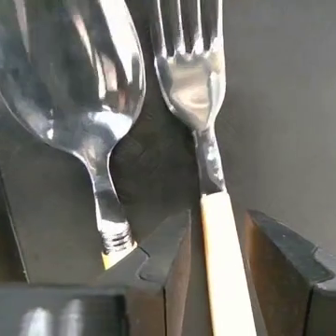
In the pointing direction, the distance still to close between the jaws and the fork at (206, 168) is 0.013 m.
Seen from the camera, the spoon at (80, 93) lies at a depth of 0.096 m.
To aim the arm at the fork at (206, 168), jog it 0.005 m left and 0.016 m up.
